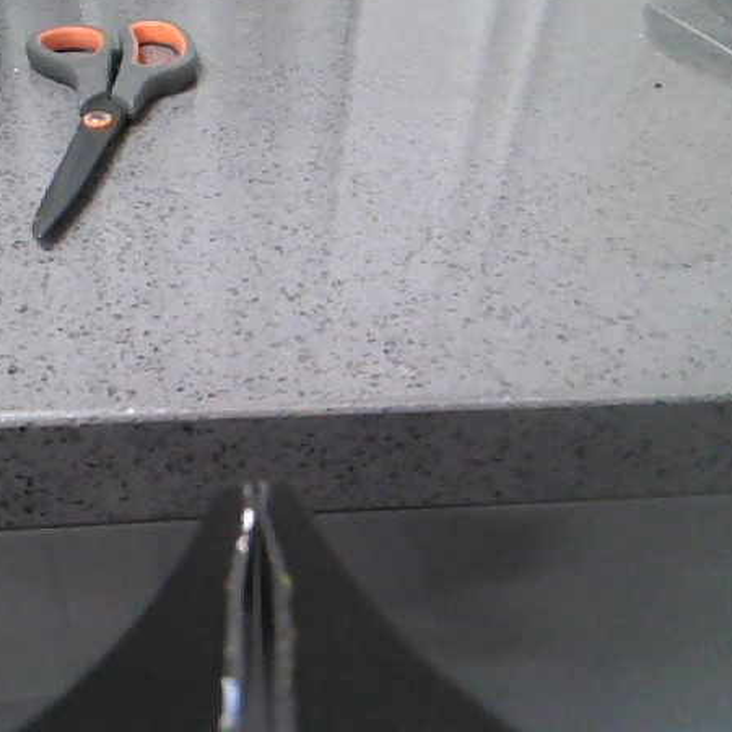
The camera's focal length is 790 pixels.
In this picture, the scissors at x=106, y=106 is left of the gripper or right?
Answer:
Hmm, left.
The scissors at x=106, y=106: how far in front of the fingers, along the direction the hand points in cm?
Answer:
Around 23 cm forward.
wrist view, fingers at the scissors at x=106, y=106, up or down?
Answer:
Up, in the camera frame.
